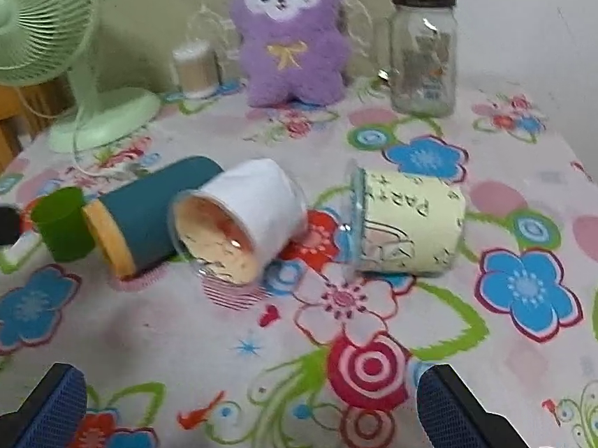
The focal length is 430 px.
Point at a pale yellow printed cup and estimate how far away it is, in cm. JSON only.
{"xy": [409, 220], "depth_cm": 24.0}
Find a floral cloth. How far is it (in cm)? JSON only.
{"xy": [520, 289], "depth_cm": 25.0}
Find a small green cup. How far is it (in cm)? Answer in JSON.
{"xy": [64, 223], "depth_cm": 33.1}
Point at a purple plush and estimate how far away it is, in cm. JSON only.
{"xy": [290, 24], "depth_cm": 44.9}
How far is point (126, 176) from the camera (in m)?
0.436
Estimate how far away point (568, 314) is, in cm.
22.6
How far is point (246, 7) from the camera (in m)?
0.466
